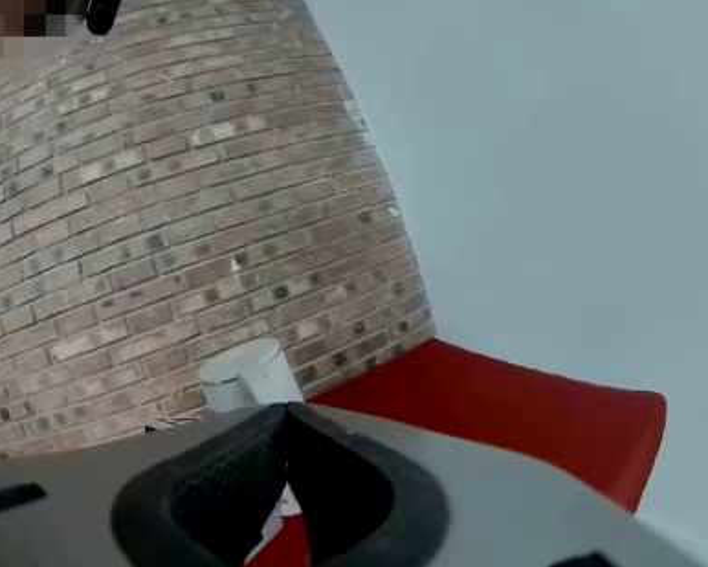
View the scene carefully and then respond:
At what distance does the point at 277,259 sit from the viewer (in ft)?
2.271

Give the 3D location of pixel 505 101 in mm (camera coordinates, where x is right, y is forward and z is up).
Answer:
(306, 463, 337)

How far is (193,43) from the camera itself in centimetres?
56.1

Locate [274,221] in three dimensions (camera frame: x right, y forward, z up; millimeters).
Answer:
(-203, 686, 163)

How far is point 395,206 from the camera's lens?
85.3 cm

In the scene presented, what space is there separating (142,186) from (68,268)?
0.924ft

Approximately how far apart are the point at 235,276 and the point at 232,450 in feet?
2.094

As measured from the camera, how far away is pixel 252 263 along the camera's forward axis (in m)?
0.662

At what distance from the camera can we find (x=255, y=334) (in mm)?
669

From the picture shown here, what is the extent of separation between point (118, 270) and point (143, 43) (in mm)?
688

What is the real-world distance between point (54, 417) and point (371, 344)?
2.995 feet

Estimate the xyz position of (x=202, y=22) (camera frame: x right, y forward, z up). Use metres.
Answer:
(-0.419, 0.567, 0.814)

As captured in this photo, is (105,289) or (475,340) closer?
(105,289)

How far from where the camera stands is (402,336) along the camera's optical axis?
868mm

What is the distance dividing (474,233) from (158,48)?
3.322ft

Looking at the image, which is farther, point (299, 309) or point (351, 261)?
point (351, 261)

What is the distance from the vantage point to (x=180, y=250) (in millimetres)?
580

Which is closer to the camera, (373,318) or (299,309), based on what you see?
(299,309)

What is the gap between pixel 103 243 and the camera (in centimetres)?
49.0

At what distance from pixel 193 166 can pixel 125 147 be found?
0.192 metres

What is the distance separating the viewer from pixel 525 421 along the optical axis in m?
0.454
